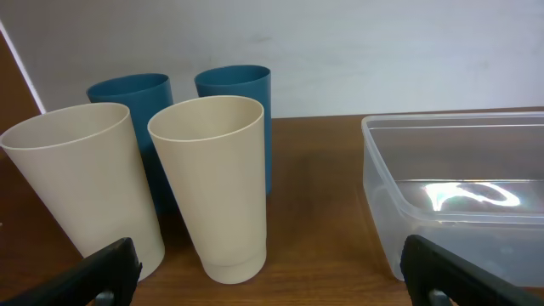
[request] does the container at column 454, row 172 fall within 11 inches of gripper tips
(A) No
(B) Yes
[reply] (A) No
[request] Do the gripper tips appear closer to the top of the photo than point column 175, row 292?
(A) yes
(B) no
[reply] (A) yes
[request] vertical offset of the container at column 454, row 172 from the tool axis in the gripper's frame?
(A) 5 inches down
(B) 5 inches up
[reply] (A) 5 inches down
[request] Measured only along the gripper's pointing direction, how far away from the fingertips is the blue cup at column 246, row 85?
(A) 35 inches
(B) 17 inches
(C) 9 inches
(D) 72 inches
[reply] (C) 9 inches
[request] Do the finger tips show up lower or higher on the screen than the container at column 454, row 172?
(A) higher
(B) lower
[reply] (B) lower
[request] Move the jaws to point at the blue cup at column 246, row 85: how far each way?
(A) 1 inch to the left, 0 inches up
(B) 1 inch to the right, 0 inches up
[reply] (A) 1 inch to the left, 0 inches up
